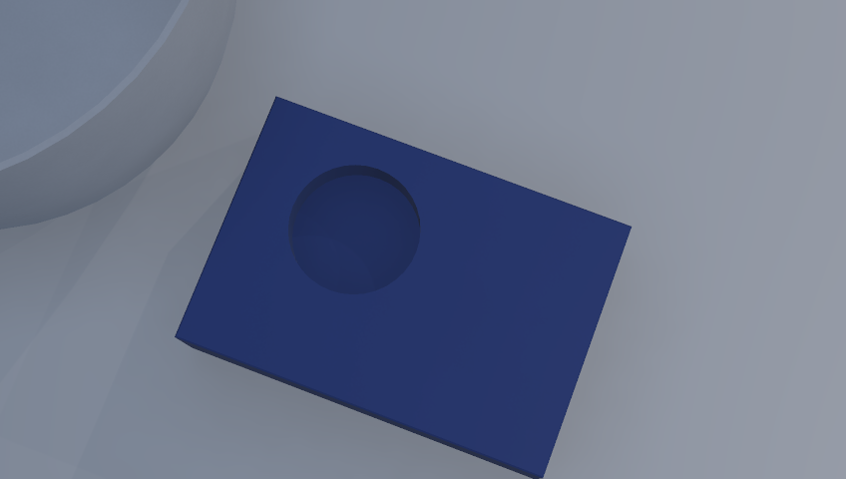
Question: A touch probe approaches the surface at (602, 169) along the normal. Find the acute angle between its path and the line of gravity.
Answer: 0°

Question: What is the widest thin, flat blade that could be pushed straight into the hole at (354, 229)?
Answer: 0.04 m

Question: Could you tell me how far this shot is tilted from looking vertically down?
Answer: 11°

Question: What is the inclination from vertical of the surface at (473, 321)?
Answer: 90°

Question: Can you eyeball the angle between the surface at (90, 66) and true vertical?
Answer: 90°

